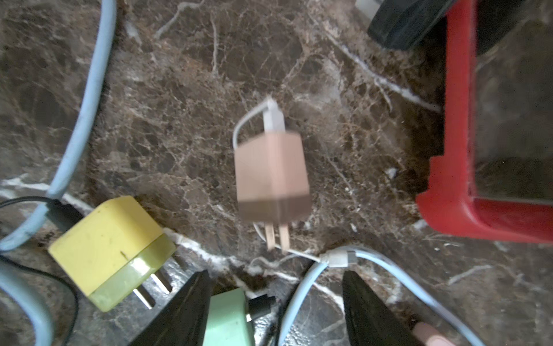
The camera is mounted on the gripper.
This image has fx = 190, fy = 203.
Turning the photo 90 degrees so its right edge becomes the bottom, would the yellow plug at x=110, y=251 be below or above the gripper?
Options: below | above
Answer: above
Seen from the reverse side of a transparent slide of this photo, which side of the green plug at x=230, y=320 is the yellow plug at x=110, y=251 on: left or right?
Options: right | left
Answer: right
